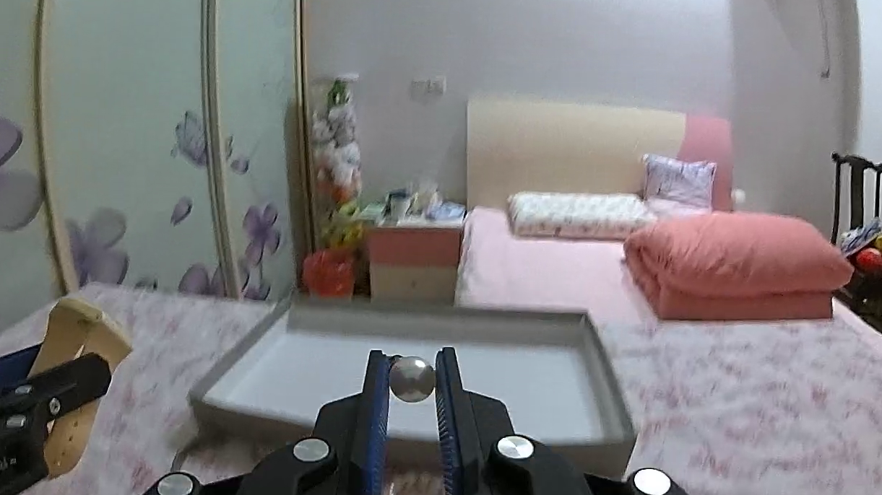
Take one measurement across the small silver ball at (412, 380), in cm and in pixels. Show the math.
Actual span ≈ 1.3 cm
Opposite edges: (412, 356), (412, 402)
Apparent span = 402 − 356 = 46 px
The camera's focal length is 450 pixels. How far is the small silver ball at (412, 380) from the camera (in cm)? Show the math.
Distance = focal length × actual span / apparent span = 450 × 1.3 / 46 = 12.7 cm
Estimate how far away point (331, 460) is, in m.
0.072
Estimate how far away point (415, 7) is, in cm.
207.9
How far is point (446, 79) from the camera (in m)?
2.163
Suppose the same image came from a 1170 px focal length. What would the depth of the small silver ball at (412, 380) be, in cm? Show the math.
Distance = focal length × actual span / apparent span = 1170 × 1.3 / 46 = 33.1 cm
